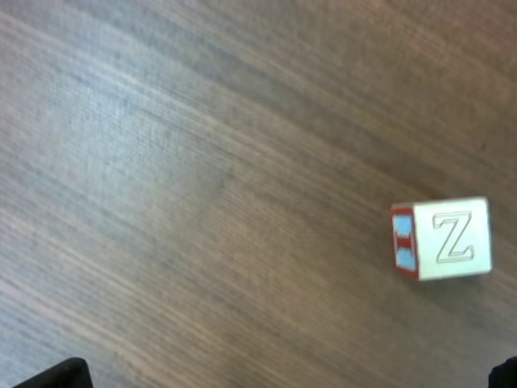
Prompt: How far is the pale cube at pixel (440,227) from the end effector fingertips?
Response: approx. 9.5 centimetres

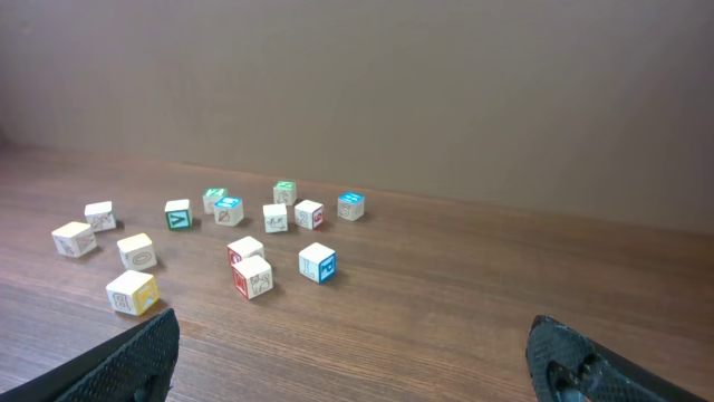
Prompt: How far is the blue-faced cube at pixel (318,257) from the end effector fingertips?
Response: approx. 30.6 centimetres

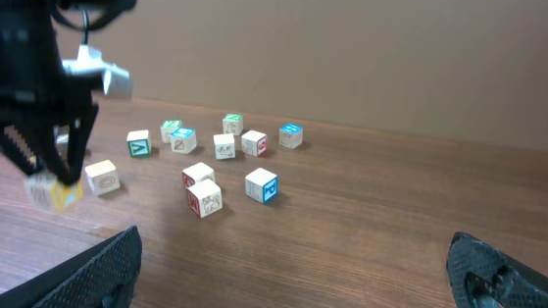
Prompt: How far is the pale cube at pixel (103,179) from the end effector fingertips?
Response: approx. 39.5 centimetres

